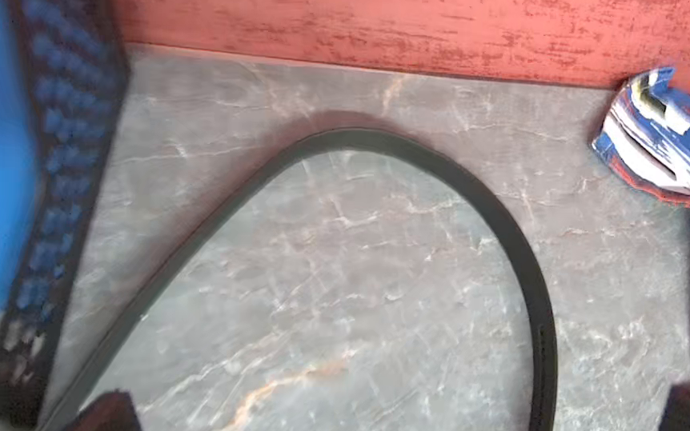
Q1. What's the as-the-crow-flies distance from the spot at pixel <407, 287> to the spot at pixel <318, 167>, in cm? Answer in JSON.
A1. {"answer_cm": 12.0}

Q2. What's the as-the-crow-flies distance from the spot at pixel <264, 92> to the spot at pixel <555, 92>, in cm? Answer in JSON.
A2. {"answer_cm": 30.1}

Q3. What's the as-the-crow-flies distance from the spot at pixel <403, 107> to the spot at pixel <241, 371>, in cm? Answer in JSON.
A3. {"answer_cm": 25.2}

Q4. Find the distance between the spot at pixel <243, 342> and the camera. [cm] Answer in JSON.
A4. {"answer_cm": 41.2}

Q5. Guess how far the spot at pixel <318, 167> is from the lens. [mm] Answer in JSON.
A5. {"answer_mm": 470}

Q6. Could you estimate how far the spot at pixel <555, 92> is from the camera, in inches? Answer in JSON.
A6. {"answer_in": 21.3}

